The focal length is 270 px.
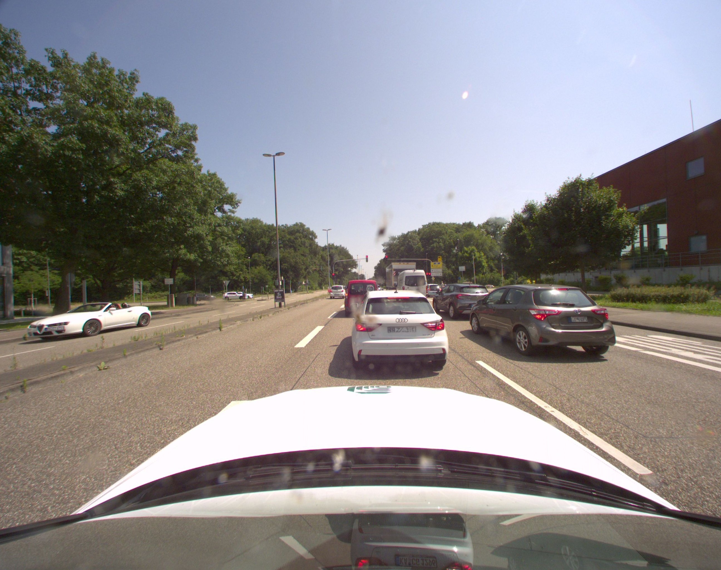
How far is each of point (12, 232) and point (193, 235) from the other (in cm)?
835

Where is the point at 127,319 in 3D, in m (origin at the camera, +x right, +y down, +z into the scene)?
(-11.00, 1.64, 12.47)

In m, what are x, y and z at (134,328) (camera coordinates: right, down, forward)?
(-11.26, 2.15, 13.15)

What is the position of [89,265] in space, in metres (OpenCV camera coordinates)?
(-26.97, -1.69, 26.32)

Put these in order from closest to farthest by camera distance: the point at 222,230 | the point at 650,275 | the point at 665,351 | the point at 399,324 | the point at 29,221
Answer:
the point at 399,324, the point at 665,351, the point at 29,221, the point at 650,275, the point at 222,230

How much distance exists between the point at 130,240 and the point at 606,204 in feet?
102

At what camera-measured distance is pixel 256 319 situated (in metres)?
12.3

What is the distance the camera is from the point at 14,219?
14.8 metres

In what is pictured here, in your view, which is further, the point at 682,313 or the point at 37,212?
the point at 37,212

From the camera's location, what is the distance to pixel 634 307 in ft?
40.6

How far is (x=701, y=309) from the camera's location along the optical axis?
10.2m

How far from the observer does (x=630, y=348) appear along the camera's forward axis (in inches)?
242

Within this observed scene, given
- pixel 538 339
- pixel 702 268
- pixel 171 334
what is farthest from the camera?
pixel 702 268

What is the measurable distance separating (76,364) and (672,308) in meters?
18.8

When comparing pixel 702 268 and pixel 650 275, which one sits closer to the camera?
pixel 702 268

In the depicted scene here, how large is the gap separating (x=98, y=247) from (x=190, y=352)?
56.3ft

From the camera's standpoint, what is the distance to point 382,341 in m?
4.47

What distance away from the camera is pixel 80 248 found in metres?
16.0

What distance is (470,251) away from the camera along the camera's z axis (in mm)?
47556

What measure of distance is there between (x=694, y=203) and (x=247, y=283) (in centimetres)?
8043

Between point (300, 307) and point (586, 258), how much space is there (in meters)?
19.4

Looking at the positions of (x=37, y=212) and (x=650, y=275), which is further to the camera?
(x=650, y=275)

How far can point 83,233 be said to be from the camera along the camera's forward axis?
1560 cm
